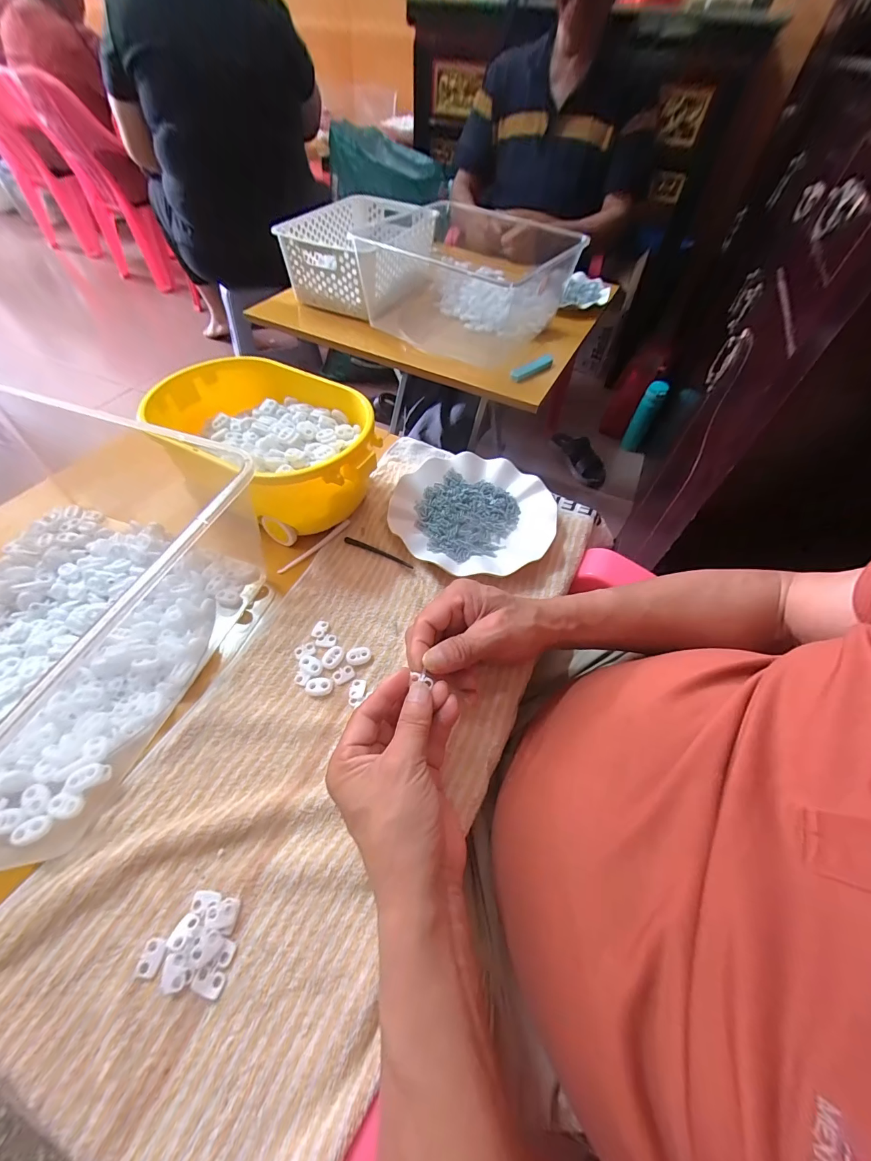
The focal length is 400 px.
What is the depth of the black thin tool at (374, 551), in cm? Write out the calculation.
Edges: (344, 538), (413, 566)
Actual size across the view ≈ 8.0 cm
Size in the image = √((413 − 344)² + (566 − 538)²) = 74 px
Distance = focal length × actual size ÷ size in the image = 400 × 8.0 ÷ 74 = 43.2 cm
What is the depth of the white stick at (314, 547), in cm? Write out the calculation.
Edges: (278, 574), (349, 522)
Actual size across the view ≈ 9.4 cm
Size in the image = √((349 − 278)² + (574 − 522)²) = 88 px
Distance = focal length × actual size ÷ size in the image = 400 × 9.4 ÷ 88 = 42.7 cm
